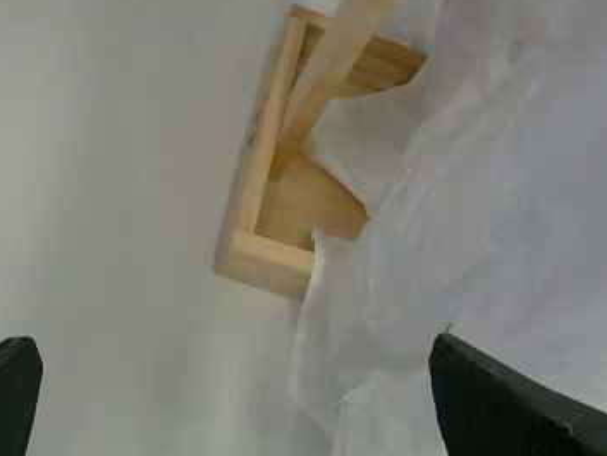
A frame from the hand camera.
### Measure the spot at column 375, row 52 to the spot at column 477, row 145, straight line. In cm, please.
27.9cm

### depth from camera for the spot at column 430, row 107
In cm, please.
51.0cm

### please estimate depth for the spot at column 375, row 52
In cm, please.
59.9cm

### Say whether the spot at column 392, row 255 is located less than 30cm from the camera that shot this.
no

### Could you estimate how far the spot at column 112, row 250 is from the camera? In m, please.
0.479m

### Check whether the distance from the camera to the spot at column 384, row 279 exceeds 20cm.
yes

